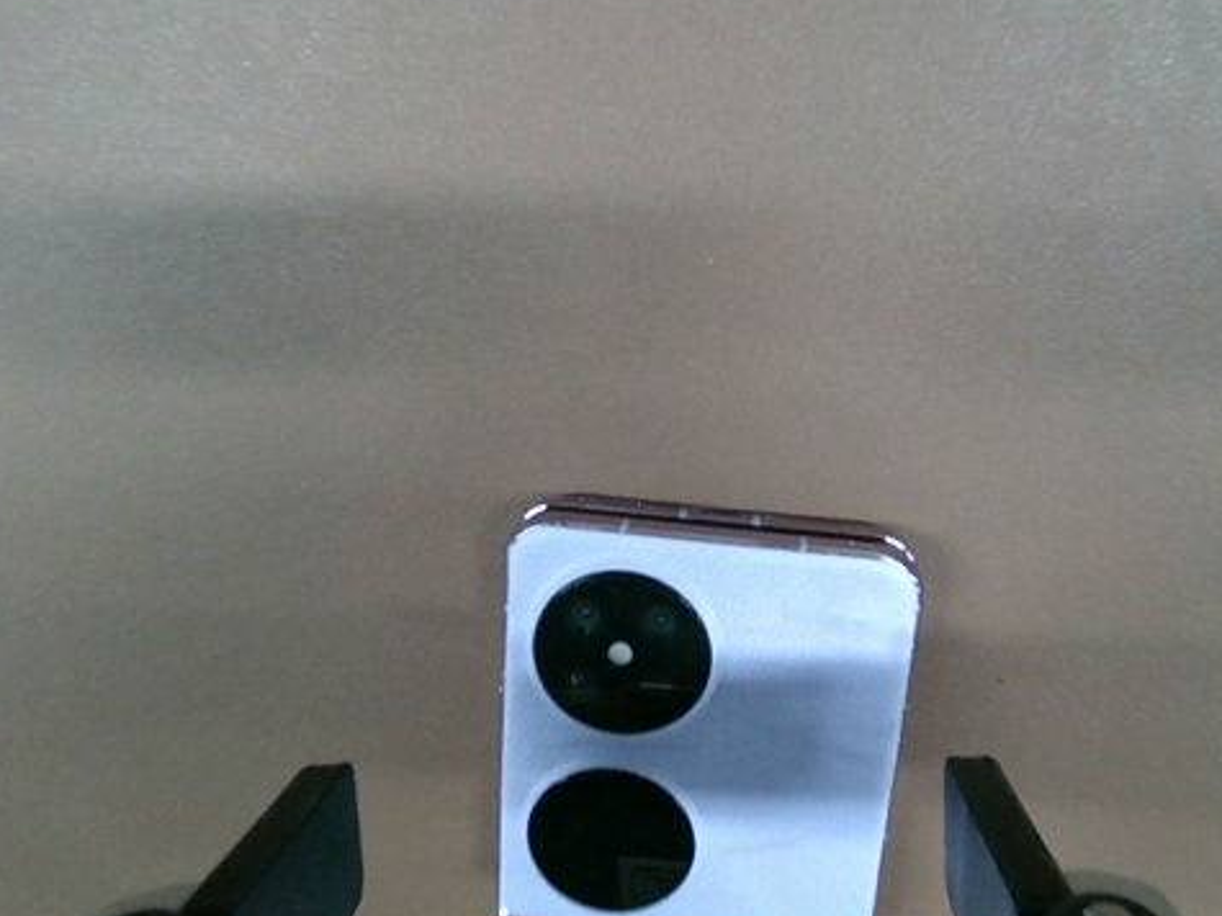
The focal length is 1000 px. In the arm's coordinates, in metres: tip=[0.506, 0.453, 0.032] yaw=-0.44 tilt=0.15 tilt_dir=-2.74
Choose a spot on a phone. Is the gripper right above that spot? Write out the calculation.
Phone: pixel (706, 734)
Where the gripper would land: (664, 734)
Offset right in the image ≈ 0.008 m
Offset up in the image ≈ 0.000 m
Image right, in the arm's axes = (cos(yaw), sin(yaw)) = (cos(-0.44), sin(-0.44)) = (0.905, -0.426)
Image up, in the arm's axes = (-sin(yaw), cos(yaw)) = (0.426, 0.905)
Move = offset right × image right + offset up × image up = 0.008 × (0.905, -0.426) + 0.000 × (0.426, 0.905) = (0.007, -0.003) m
Target = tip + move = (0.506, 0.453) + (0.007, -0.003) = (0.513, 0.450) m
Length of the move = √(0.007² + (-0.003)²) = 0.008 m
Lined up (within 0.02 m)? 0.008 < 0.02, so yes
